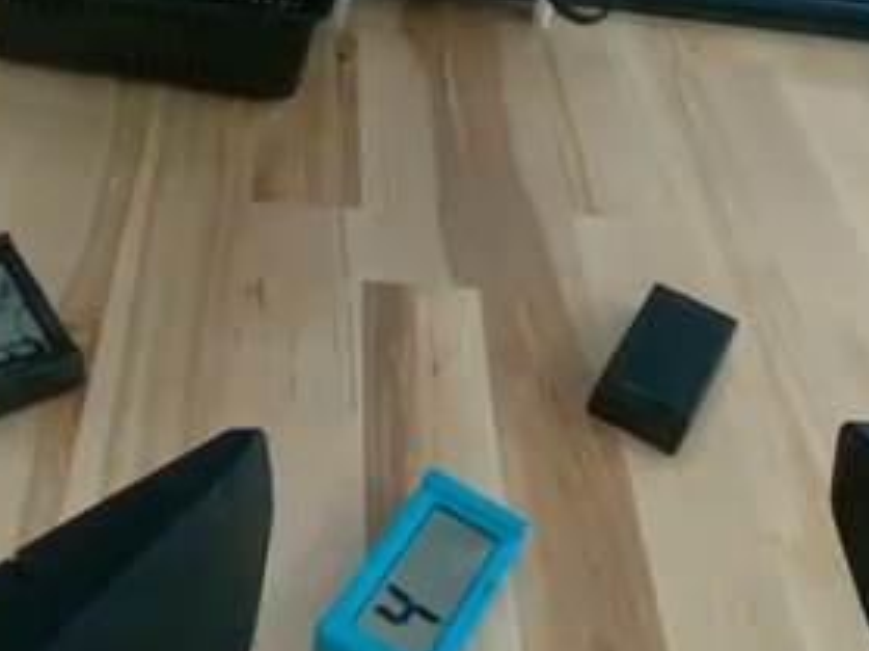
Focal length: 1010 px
If a crop box centered on the black block at x=668, y=356 were slid until it was centered on the blue clock, would it slide right or left?
Answer: Left
With zero at the image's left edge, would a horizontal ruler reading at the blue clock exceed one at the black block at x=668, y=356?
Answer: No
